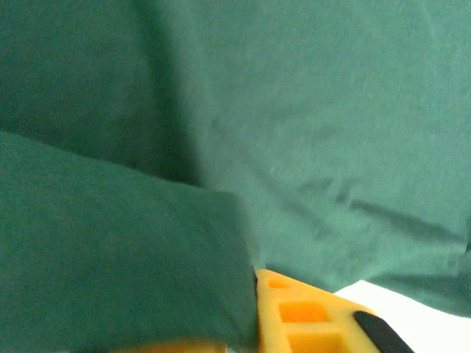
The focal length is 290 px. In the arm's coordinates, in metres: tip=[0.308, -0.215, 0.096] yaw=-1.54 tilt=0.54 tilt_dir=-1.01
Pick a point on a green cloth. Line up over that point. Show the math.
Green cloth: at (322, 112)
Spot straight below the gripper: (178, 217)
Gap right in the image ≈ 0.098 m
Gap up in the image ≈ 0.057 m
Image right, in the arm's axes = (cos(yaw), sin(yaw)) = (cos(-1.54), sin(-1.54)) = (0.031, -1.000)
Image up, in the arm's axes = (-sin(yaw), cos(yaw)) = (1.000, 0.031)
Move = gap right · image right + gap up · image up = 0.098 · (0.031, -1.000) + 0.057 · (1.000, 0.031) = (0.060, -0.096) m
New position = tip + move = (0.308, -0.215) + (0.060, -0.096) = (0.368, -0.311) m
Distance to move = √(0.060² + (-0.096)²) = 0.113 m
Already lined up (within 0.02 m)? 0.113 ≥ 0.02, so no
